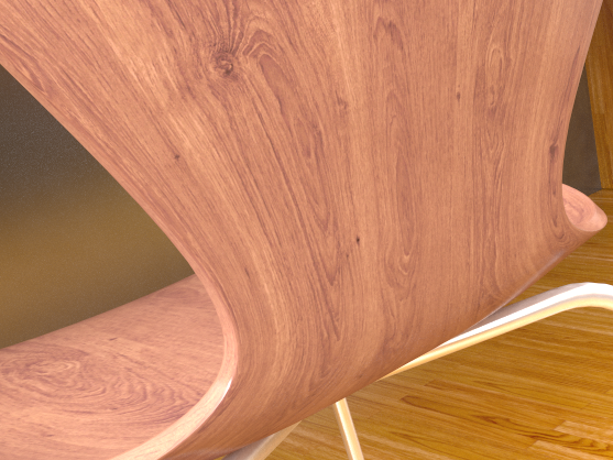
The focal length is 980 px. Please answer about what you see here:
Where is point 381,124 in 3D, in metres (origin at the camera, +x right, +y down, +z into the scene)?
(0.03, -0.04, 0.34)

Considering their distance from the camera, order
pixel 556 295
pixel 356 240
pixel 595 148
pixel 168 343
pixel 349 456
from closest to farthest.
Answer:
pixel 356 240 < pixel 556 295 < pixel 168 343 < pixel 349 456 < pixel 595 148

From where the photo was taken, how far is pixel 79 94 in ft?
0.90

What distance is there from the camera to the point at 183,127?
0.97ft

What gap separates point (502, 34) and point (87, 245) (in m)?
1.07

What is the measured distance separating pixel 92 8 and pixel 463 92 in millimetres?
151

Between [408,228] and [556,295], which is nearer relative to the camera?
[408,228]

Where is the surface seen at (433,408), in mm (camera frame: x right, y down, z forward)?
(160, 226, 1221)

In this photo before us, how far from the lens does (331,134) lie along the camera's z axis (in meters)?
0.33

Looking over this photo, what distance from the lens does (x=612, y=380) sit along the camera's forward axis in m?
1.19

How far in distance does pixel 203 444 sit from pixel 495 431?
85 cm

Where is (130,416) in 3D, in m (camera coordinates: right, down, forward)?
(-0.08, 0.08, 0.42)

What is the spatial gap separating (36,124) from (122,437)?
3.23 feet

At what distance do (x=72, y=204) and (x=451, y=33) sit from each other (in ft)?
3.49

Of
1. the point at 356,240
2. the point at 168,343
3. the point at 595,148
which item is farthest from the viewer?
the point at 595,148

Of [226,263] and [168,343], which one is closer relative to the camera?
[226,263]

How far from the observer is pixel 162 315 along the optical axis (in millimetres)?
561

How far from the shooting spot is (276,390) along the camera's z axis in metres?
0.34

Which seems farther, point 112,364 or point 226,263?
point 112,364

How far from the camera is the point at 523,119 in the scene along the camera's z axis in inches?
15.7

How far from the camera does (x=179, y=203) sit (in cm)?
30

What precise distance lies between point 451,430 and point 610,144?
1.11 metres

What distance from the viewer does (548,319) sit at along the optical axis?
4.69 ft
